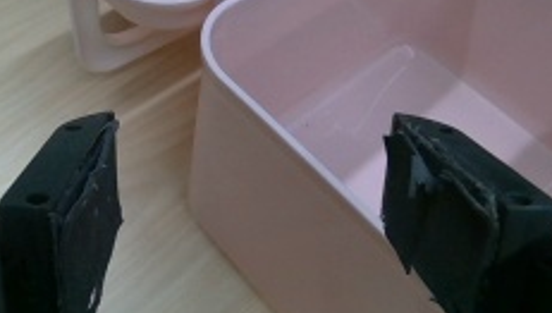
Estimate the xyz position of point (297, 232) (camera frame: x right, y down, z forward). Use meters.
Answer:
(0.007, 0.027, 0.188)

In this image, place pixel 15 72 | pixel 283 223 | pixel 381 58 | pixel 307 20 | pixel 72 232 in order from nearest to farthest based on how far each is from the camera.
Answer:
1. pixel 72 232
2. pixel 283 223
3. pixel 307 20
4. pixel 15 72
5. pixel 381 58

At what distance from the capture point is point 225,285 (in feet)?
0.851

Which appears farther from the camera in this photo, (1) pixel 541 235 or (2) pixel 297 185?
(2) pixel 297 185

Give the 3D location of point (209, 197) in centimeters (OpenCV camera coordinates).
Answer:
(-3.1, 1.8, 23.4)

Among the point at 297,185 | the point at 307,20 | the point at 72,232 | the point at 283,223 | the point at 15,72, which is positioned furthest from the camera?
the point at 15,72

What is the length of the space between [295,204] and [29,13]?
246mm

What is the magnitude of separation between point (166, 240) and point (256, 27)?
4.77 inches

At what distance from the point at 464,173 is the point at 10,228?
68mm

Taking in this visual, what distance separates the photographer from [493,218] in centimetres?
7.8

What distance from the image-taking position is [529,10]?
303 millimetres

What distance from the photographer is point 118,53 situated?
0.287 metres

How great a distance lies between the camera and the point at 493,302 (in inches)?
3.21

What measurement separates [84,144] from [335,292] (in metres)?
0.128

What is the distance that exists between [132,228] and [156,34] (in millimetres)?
116

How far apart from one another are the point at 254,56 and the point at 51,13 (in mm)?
178

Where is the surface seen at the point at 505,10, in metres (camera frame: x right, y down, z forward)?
(0.130, -0.084, 0.311)

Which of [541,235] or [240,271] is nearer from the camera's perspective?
[541,235]

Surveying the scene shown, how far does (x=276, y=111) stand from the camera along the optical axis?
297mm

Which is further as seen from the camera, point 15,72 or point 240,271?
point 15,72

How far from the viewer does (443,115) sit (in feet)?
1.133

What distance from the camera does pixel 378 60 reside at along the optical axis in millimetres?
353

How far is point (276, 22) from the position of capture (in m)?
0.215
